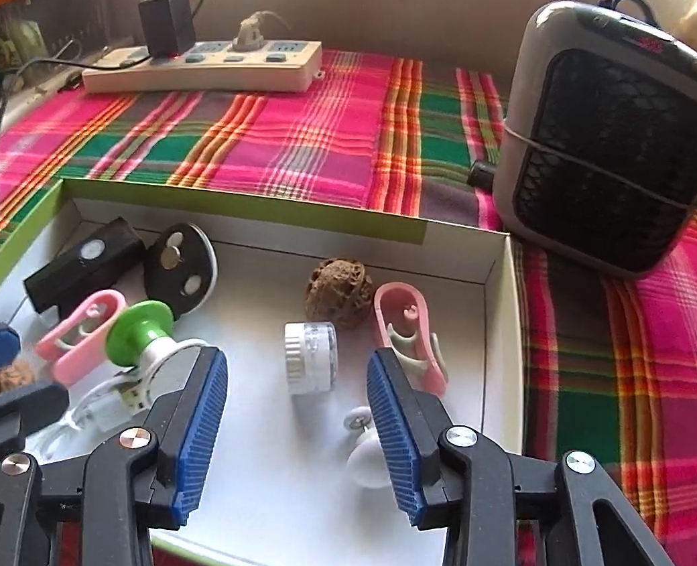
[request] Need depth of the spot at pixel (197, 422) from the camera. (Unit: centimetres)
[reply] It's 8.4 cm away.
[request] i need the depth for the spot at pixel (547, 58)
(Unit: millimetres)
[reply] It's 147 mm away.
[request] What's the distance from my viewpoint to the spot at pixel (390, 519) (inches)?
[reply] Approximately 5.1 in.
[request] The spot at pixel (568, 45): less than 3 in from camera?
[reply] No.
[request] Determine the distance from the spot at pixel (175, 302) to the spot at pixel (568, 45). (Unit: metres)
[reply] Around 0.207 m, point to point.
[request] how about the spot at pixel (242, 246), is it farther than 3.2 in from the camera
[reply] Yes.
